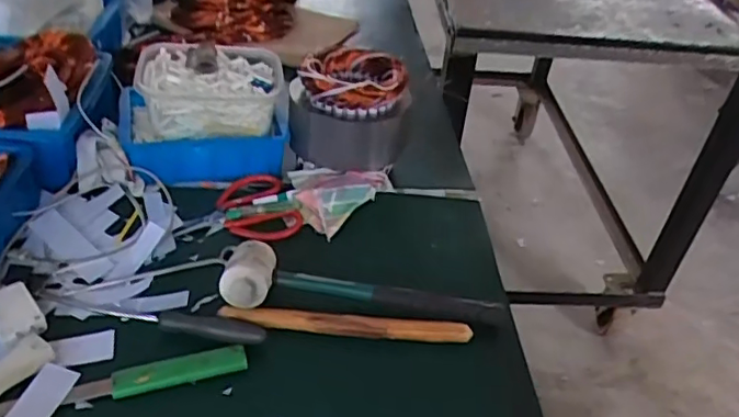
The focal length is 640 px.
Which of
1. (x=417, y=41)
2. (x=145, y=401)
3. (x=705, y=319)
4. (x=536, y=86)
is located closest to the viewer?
(x=145, y=401)

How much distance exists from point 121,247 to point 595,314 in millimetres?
1232

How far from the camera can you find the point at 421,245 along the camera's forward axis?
712mm

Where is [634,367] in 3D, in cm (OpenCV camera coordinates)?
(63.9, 38.2, 153.4)

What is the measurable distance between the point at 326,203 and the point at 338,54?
0.602 feet

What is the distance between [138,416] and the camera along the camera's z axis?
530mm

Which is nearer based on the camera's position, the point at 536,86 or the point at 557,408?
the point at 557,408

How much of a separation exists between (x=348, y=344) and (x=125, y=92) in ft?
1.397

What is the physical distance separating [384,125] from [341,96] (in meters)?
0.066

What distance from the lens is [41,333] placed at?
1.902 ft

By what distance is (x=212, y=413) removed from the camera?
54.8 cm

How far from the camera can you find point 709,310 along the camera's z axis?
1.687 meters

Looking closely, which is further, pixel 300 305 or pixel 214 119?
pixel 214 119

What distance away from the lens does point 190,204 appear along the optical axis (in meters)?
0.718

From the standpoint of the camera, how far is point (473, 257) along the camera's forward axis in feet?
2.391

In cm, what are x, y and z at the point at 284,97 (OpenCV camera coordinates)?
(-9.6, -12.6, 72.0)

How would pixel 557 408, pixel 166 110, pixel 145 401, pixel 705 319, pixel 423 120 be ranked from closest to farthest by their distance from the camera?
pixel 145 401, pixel 166 110, pixel 423 120, pixel 557 408, pixel 705 319

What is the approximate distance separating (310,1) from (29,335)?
93.8cm

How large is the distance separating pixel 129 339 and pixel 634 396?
4.171ft

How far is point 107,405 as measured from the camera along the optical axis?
1.764 feet

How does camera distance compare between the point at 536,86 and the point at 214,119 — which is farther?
the point at 536,86

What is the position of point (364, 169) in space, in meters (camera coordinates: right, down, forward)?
(-0.006, -0.048, 0.777)

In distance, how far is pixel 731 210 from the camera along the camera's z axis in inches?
77.89
